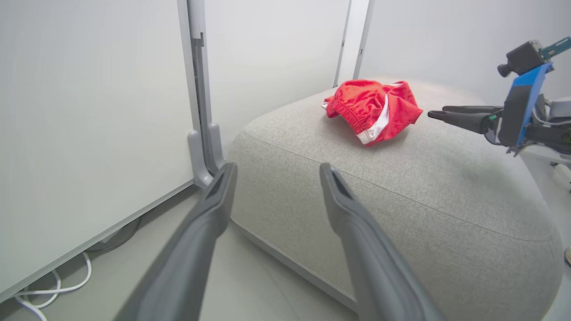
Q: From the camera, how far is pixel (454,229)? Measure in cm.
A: 26.4
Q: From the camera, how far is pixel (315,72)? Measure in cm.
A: 119.7
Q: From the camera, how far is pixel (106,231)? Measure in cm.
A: 52.1
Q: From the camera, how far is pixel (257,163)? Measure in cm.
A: 41.5
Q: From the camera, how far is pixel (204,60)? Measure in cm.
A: 61.1
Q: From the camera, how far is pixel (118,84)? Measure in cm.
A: 44.9
